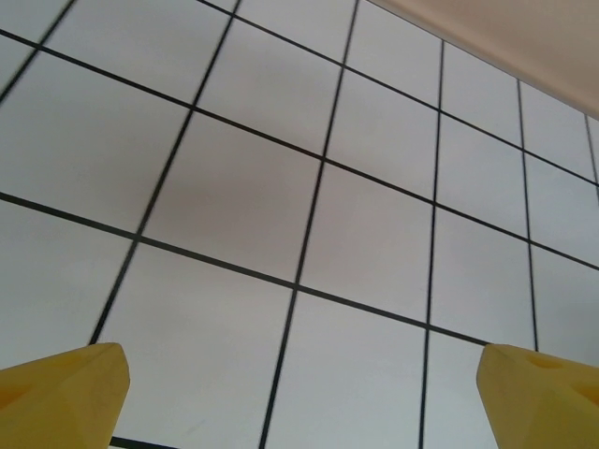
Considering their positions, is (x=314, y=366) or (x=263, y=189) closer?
(x=314, y=366)

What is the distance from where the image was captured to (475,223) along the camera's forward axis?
30.7cm

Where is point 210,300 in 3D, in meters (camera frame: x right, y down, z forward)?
(-0.051, 0.043, 0.215)

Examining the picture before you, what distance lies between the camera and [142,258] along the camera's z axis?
211 mm

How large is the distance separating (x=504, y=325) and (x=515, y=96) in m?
0.25

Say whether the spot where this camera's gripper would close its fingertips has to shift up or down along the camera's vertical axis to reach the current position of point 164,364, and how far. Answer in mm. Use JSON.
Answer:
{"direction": "down", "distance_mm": 39}

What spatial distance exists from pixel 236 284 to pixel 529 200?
0.931 feet

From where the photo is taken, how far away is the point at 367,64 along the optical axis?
0.33 m

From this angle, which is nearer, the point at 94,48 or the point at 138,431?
the point at 138,431

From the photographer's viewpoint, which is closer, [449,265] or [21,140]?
[21,140]

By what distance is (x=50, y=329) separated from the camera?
0.604ft

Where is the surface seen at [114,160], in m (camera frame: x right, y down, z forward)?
(-0.112, -0.040, 0.225)

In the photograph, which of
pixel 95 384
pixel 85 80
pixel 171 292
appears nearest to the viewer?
pixel 95 384

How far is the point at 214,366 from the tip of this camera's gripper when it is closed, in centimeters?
12.7

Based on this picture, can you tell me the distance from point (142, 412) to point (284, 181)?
0.16m

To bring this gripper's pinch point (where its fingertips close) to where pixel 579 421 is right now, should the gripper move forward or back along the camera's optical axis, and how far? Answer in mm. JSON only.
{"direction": "back", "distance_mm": 31}

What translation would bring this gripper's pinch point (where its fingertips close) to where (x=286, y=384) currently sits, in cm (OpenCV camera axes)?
(-0.8, 5.7, 11.9)

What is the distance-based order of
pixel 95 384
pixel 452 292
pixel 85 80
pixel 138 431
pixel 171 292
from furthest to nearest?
pixel 452 292, pixel 85 80, pixel 171 292, pixel 138 431, pixel 95 384

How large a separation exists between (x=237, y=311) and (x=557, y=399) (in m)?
0.17

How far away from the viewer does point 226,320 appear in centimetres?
21.4

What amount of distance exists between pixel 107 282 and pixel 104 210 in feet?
0.14

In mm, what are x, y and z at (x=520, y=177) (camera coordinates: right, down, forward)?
(211, -47, 347)

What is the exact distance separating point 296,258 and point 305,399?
0.09 meters

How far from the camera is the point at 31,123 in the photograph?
21.6 cm

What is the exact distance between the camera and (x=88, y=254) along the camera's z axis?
0.662ft

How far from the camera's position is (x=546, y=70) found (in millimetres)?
426

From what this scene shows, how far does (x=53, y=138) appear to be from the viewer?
0.712ft
